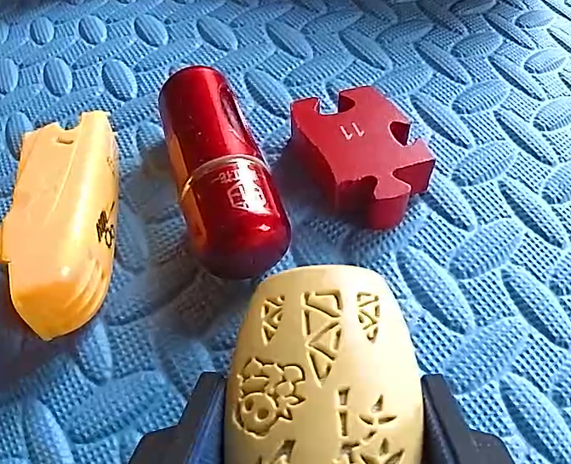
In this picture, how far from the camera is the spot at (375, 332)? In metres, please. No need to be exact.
0.11 m.
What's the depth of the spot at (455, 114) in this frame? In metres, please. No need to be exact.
0.18 m.
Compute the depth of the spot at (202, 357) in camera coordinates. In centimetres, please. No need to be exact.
13 cm.
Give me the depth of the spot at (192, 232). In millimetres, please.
137 mm.
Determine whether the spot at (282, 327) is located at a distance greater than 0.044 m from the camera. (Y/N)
Y.
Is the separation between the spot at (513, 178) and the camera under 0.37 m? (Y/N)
Y.
